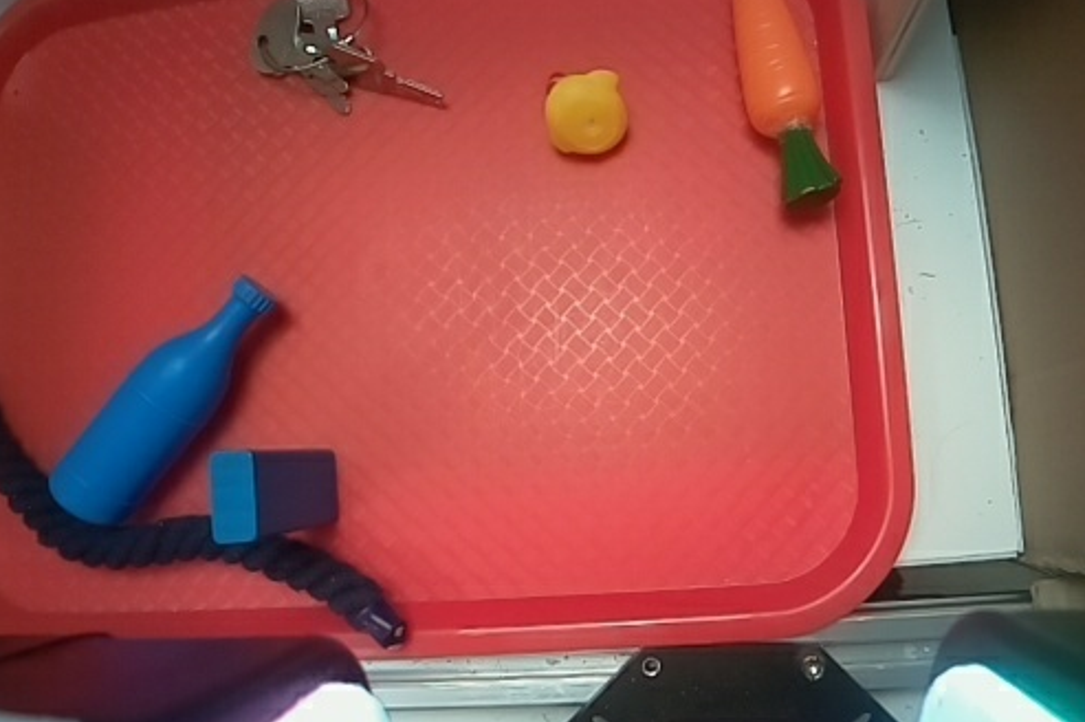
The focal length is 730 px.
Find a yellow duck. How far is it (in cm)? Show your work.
Location: (586, 113)
Edge pixels: (586, 71), (586, 155)
Apparent span = 155 - 71 = 84 px
Real span: about 3.2 cm
Distance from the camera = focal length * real span / apparent span = 730 * 3.2 / 84 = 27.8 cm
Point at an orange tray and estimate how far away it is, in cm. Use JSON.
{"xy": [621, 432], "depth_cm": 28.9}
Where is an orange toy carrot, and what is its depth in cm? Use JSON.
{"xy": [775, 58], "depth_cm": 27.6}
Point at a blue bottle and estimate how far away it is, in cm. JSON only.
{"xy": [163, 410], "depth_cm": 27.4}
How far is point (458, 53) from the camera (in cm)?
30.5
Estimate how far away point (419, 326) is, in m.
0.296
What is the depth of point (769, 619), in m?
0.266
